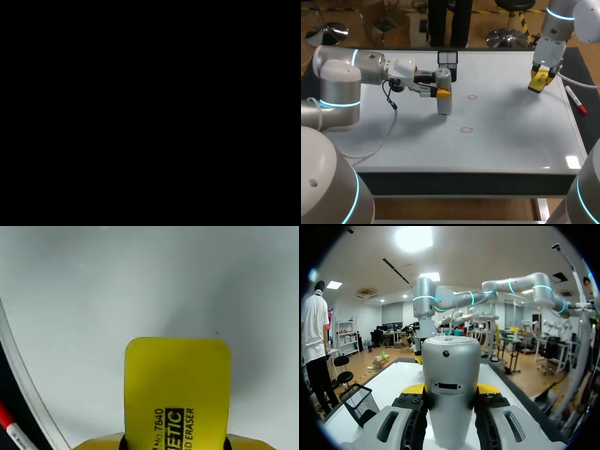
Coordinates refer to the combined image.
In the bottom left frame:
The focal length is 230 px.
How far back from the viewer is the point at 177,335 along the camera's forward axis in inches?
7.03

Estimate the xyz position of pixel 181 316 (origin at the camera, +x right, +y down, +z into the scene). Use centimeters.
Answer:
(2.5, -1.7, 18.0)

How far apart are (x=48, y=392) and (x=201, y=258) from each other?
180mm

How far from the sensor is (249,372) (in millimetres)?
168

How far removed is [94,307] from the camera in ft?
0.62

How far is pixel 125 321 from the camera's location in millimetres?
184

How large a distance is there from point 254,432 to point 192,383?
11.3 centimetres

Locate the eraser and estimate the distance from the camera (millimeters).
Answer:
(177, 388), 93 millimeters

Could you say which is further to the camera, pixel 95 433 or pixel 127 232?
pixel 127 232

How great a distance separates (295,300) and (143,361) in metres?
0.16

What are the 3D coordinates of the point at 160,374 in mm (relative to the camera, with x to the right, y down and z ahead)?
(5, 16, 95)

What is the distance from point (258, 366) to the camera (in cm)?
16.7

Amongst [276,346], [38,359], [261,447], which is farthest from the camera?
[38,359]

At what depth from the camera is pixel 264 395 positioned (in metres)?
0.16

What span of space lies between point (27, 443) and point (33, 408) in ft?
0.12

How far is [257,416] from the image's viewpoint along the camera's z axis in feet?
0.53

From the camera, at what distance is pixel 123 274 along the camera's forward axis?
7.48 inches
